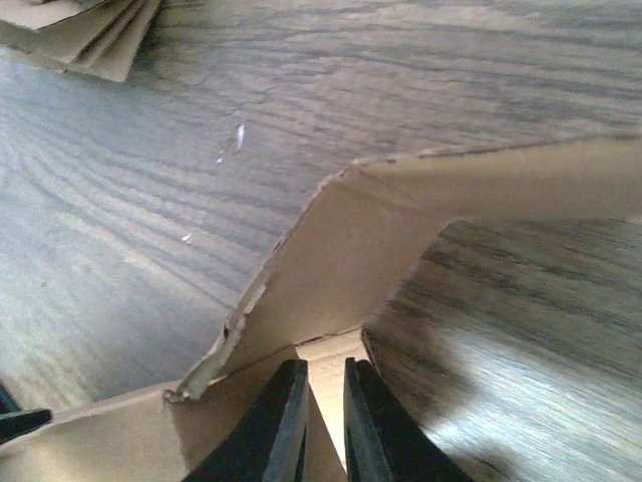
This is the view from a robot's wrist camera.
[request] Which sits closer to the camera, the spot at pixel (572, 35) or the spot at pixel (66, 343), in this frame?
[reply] The spot at pixel (572, 35).
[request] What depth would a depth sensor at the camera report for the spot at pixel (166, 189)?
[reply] 8.8 in.
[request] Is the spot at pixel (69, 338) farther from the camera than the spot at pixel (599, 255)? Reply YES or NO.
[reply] YES.
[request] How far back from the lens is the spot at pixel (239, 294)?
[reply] 7.6 in.
